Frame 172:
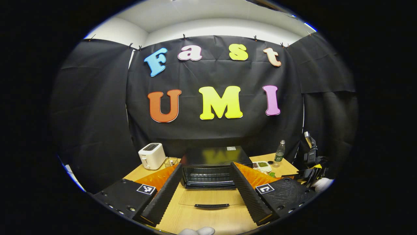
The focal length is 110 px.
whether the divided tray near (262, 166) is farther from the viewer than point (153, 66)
No

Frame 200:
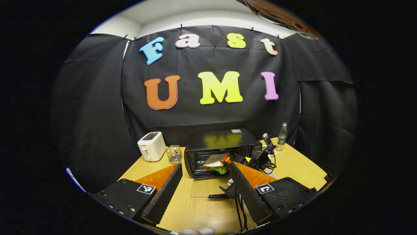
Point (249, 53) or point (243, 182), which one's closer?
Point (243, 182)

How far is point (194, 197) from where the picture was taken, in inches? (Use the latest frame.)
Around 12.2 inches

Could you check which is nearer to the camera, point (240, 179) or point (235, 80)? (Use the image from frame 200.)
Point (240, 179)

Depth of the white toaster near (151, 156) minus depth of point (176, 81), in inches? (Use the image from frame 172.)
Around -9.1 inches

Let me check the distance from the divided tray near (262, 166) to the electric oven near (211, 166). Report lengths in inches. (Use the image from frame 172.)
Around 15.9 inches

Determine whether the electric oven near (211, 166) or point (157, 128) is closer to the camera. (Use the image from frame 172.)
The electric oven near (211, 166)

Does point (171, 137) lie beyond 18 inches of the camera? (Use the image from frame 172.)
Yes

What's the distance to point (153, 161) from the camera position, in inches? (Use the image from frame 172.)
Around 21.6 inches

